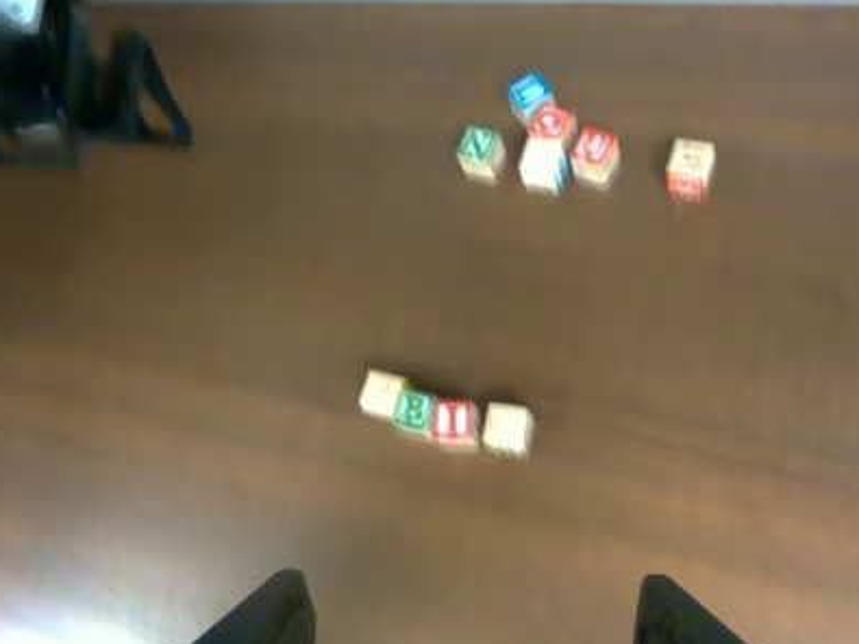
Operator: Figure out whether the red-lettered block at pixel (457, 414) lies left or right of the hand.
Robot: left
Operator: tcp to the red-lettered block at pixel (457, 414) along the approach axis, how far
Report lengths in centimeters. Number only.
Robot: 39.7
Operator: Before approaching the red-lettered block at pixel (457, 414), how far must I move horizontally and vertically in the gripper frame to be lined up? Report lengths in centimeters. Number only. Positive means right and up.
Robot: [-1.0, -19.6]
